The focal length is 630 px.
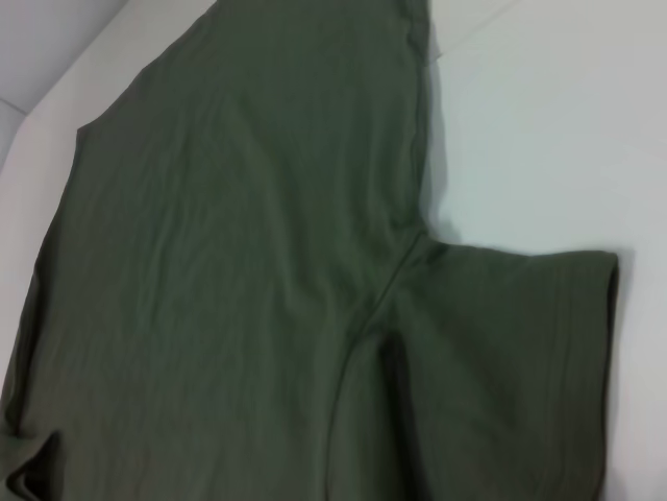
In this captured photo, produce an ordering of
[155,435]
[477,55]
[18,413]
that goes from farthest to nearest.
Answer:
[18,413]
[155,435]
[477,55]

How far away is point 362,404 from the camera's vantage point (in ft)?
0.922

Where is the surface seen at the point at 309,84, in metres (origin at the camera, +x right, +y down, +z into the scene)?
(-0.022, -0.123, 0.459)

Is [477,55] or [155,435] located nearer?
[477,55]

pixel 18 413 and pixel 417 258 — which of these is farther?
pixel 18 413

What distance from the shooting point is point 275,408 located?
1.083 feet

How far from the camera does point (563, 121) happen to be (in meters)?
0.285

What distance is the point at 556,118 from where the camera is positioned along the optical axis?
0.288 m

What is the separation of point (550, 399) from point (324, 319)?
13.2 cm

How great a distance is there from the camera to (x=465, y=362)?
259mm

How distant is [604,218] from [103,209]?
1.745 ft

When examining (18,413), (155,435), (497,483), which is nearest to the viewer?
(497,483)

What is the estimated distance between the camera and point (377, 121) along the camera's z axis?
376 millimetres

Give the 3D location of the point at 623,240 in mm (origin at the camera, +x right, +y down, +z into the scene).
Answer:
(108, -5, 242)

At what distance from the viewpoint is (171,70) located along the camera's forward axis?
0.690 metres

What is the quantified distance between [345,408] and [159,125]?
44.7 centimetres

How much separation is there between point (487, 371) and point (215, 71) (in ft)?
1.464

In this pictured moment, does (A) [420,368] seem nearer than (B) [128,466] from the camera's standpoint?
Yes

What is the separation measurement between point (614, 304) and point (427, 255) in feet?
0.293

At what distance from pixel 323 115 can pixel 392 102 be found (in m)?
0.067

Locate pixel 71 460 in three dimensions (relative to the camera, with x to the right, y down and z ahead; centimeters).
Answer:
(-19.5, 15.1, 46.3)

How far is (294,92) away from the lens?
47.0 centimetres

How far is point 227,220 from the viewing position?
1.496 feet
